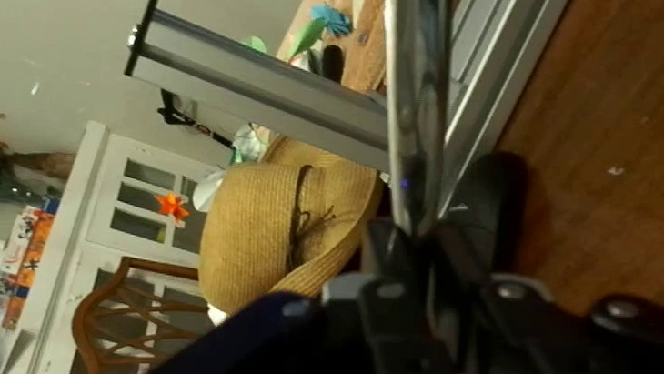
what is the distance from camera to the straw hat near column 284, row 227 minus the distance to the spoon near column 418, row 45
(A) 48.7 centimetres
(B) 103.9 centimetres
A
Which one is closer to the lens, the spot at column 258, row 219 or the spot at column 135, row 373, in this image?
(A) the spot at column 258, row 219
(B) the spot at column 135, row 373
A
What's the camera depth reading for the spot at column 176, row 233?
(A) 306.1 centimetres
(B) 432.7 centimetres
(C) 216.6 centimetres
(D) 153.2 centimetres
C
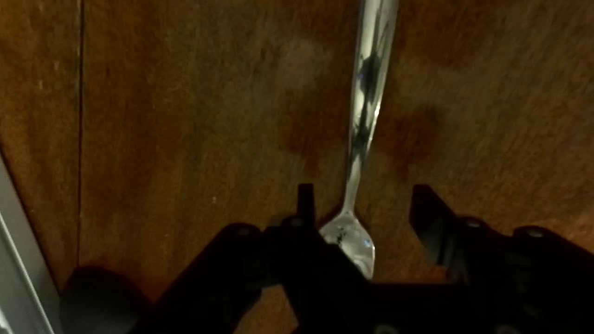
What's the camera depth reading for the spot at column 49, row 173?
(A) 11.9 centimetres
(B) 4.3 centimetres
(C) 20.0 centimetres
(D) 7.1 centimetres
C
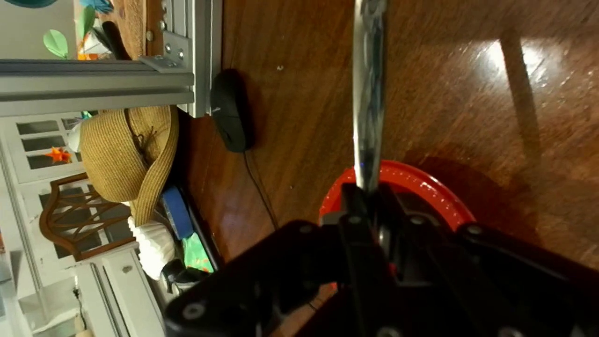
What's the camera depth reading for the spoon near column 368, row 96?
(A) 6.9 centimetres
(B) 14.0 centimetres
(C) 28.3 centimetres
B
